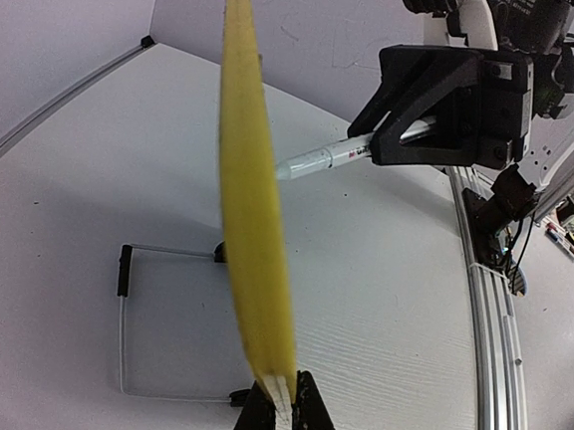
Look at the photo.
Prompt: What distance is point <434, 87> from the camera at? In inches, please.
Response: About 5.8 in

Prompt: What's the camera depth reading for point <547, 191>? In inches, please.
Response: About 25.0 in

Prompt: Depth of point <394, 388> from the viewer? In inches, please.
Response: About 13.2 in

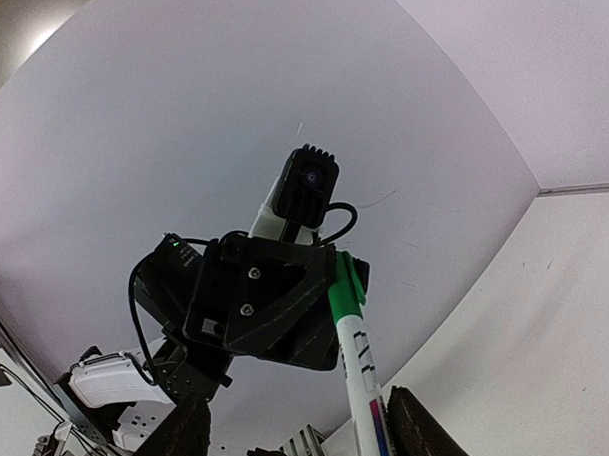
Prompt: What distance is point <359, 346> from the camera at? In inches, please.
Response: About 4.3 in

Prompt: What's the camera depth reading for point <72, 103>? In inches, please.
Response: About 20.4 in

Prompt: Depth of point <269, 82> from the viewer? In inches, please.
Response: About 23.3 in

